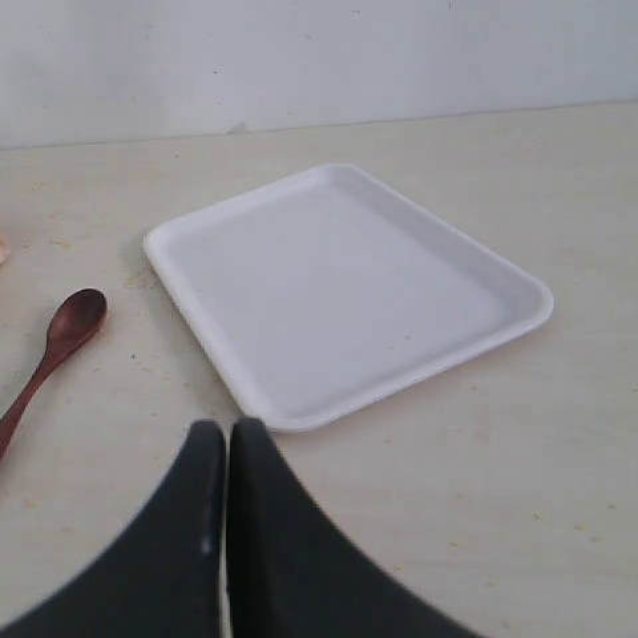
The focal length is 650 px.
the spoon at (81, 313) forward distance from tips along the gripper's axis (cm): 32.3
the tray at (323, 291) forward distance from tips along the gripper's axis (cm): 31.5
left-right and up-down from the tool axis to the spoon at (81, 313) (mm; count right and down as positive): [-100, 102]
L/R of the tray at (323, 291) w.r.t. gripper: right
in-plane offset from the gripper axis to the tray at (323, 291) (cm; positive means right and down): [6.7, 8.4]
